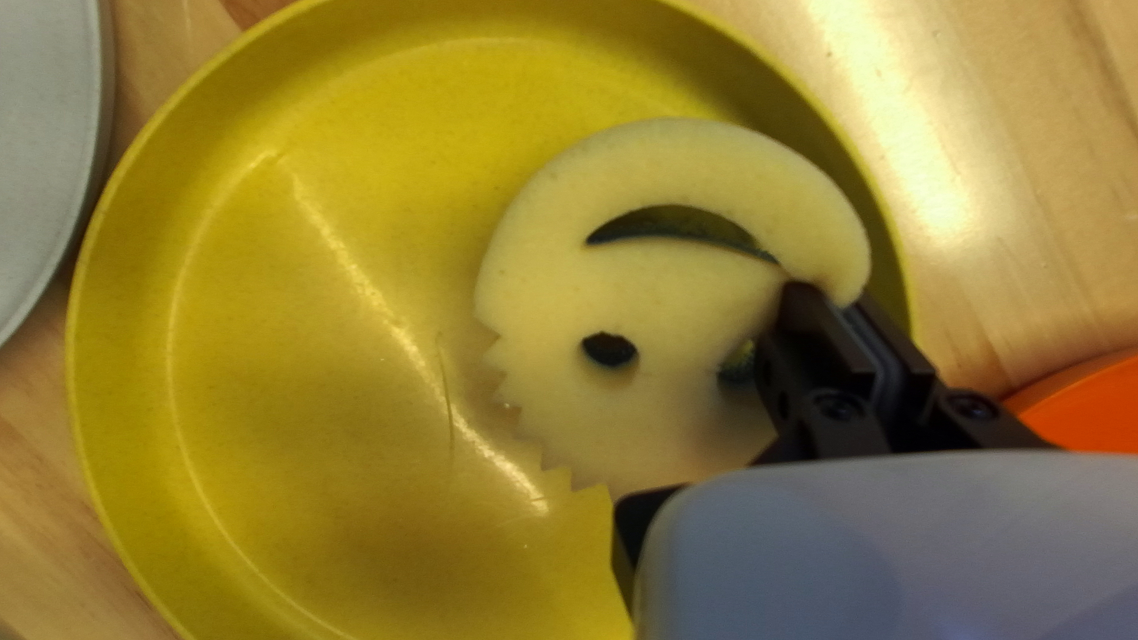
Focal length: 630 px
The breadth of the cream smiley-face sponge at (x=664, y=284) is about 6.7 cm.
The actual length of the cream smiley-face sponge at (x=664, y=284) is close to 10.0 cm.
